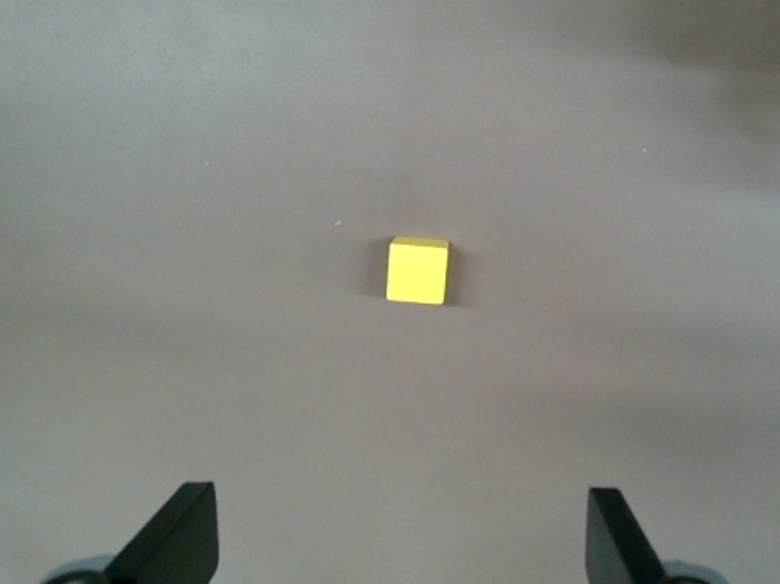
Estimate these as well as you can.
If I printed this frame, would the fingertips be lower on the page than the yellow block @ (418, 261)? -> Yes
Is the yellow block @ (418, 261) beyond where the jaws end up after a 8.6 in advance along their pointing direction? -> Yes
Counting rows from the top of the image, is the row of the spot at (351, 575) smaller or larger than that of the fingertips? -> Larger
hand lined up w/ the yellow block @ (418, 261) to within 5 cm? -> Yes
